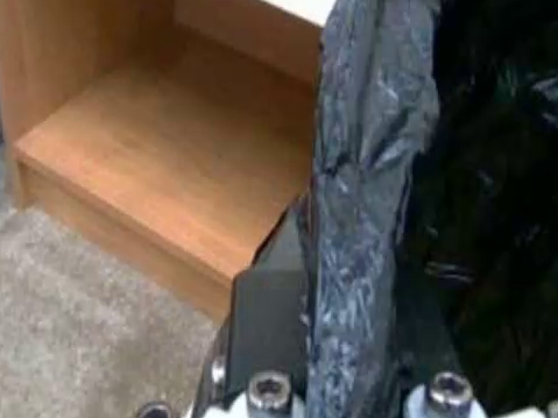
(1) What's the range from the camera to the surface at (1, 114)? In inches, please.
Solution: 23.5 inches
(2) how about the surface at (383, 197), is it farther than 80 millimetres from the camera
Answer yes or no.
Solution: yes
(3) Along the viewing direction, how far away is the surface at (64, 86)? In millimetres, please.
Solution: 654 millimetres
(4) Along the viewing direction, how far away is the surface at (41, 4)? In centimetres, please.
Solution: 59.2 centimetres
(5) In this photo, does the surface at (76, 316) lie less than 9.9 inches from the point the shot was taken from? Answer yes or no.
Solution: no
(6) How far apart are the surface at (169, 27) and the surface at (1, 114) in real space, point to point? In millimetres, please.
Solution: 282 millimetres
